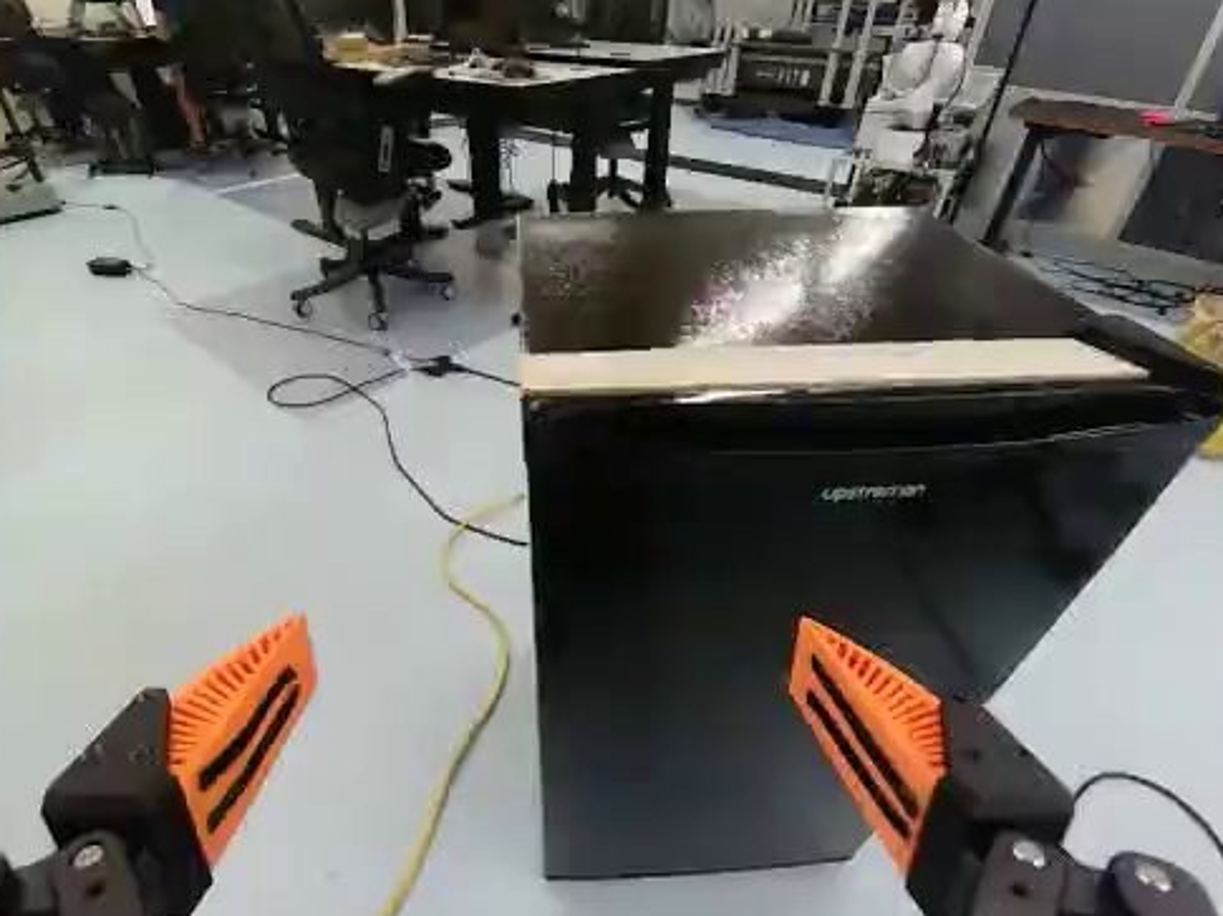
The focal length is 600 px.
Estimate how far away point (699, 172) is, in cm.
423.6
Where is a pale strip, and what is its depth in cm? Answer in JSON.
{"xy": [833, 369], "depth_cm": 39.9}
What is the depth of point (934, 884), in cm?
11.5
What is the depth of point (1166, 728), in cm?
104.5
